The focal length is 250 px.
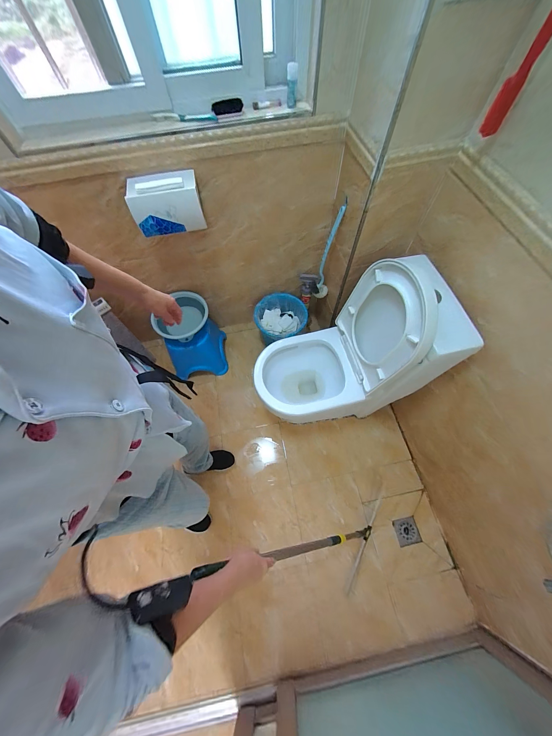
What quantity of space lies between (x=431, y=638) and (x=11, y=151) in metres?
2.090

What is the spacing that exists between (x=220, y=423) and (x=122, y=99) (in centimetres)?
122.6

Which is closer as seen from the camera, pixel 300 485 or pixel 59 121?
pixel 59 121

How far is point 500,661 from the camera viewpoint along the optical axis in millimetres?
793

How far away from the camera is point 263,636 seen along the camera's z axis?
96.1 centimetres

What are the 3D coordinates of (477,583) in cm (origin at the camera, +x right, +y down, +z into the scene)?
(76.5, 81.9, 94.1)

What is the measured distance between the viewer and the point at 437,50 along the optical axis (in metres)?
0.592

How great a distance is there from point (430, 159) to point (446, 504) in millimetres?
1236

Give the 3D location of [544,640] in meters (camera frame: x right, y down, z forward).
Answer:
(0.777, 0.787, 0.717)

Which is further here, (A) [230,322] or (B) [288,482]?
(A) [230,322]

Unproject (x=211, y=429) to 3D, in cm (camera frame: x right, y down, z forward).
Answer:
(-34.0, 32.4, 129.7)

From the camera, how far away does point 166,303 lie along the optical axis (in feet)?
1.840

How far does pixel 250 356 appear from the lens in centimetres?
145.0

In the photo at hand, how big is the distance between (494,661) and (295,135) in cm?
180.0

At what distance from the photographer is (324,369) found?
1.157 metres

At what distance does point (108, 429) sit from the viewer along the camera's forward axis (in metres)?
0.240

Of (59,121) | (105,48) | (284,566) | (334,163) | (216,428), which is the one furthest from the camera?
(216,428)

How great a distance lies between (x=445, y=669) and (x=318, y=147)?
1.793 m

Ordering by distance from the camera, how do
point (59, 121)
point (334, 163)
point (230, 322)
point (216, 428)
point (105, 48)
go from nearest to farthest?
point (105, 48) → point (59, 121) → point (334, 163) → point (216, 428) → point (230, 322)

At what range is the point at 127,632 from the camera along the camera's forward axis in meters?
0.269

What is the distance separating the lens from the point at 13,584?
6.60 inches

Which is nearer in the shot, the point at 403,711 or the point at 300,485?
the point at 403,711

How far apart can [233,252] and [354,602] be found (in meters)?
1.522
